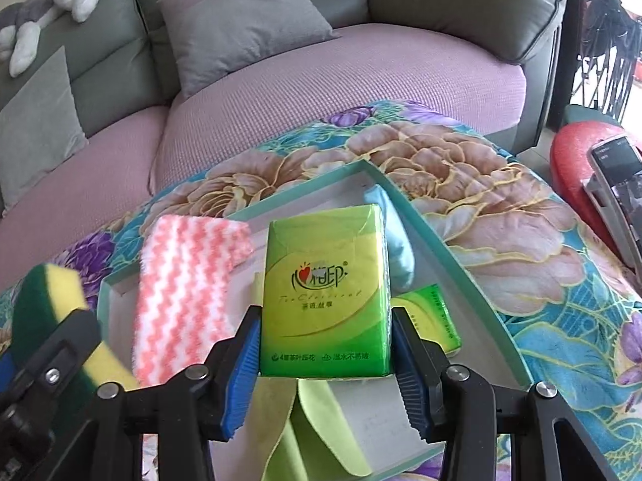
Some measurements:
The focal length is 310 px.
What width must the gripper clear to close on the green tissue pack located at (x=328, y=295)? 0.046 meters.
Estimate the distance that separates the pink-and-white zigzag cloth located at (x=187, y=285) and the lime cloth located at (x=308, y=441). 0.144 meters.
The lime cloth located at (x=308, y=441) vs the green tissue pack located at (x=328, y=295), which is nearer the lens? The green tissue pack.
